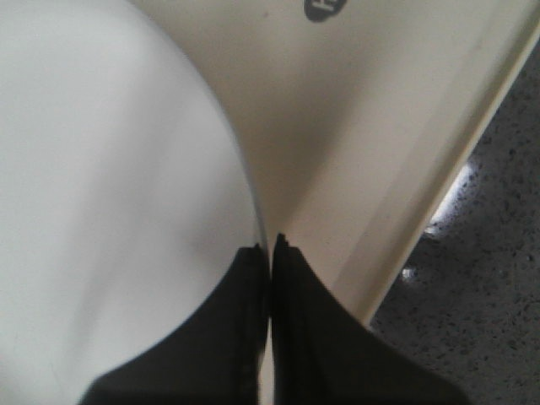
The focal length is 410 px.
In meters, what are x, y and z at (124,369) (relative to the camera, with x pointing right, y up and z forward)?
(-0.021, -0.027, 0.061)

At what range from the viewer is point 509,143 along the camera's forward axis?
172 millimetres

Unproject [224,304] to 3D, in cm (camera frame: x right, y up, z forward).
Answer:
(-1.0, -2.5, 8.7)

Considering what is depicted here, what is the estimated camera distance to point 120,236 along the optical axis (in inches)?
7.08

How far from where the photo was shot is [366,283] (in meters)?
0.183

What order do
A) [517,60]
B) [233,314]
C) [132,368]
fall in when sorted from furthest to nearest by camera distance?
1. [517,60]
2. [233,314]
3. [132,368]

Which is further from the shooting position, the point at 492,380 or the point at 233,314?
the point at 492,380

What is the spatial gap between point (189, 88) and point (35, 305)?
119 mm

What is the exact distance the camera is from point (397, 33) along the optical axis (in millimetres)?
177

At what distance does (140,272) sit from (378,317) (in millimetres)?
106

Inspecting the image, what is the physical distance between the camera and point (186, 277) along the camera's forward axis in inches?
6.68

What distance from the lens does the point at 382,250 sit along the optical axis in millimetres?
181

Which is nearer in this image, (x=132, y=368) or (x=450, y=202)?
(x=132, y=368)

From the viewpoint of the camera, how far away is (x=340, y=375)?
0.062 m

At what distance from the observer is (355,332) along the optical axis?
0.077 metres

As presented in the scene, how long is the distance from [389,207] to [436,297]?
0.143 ft

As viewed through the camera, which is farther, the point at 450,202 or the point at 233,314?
the point at 450,202

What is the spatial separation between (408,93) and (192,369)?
0.500 feet

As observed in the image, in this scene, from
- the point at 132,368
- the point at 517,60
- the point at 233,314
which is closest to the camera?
the point at 132,368

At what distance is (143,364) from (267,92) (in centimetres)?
14.7

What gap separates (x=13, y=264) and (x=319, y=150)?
147 millimetres

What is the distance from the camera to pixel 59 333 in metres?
0.185

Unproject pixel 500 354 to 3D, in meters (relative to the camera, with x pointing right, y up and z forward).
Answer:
(0.096, -0.072, 0.175)
